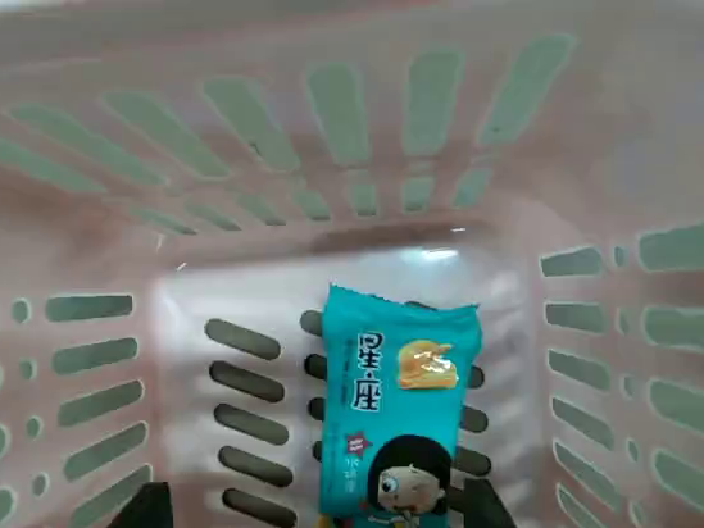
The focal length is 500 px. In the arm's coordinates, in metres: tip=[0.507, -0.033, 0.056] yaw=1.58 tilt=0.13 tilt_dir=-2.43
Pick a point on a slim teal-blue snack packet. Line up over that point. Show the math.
Slim teal-blue snack packet: at (391, 454)
Where the gripper would land: (328, 467)
Gap right in the picture: about 0.022 m
Gap up in the picture: about 0.005 m
Picture right, in the arm's axes = (cos(yaw), sin(yaw)) = (cos(1.58), sin(1.58)) = (-0.009, 1.000)
Picture up, in the arm's axes = (-sin(yaw), cos(yaw)) = (-1.000, -0.009)
Move = gap right * picture right + gap up * picture up = 0.022 * (-0.009, 1.000) + 0.005 * (-1.000, -0.009) = (-0.005, 0.022) m
Goal = tip + move = (0.507, -0.033) + (-0.005, 0.022) = (0.502, -0.011) m
Distance to move = sqrt((-0.005)^2 + 0.022^2) = 0.023 m
Lined up before the move (within 0.02 m)? 0.023 >= 0.02, so no
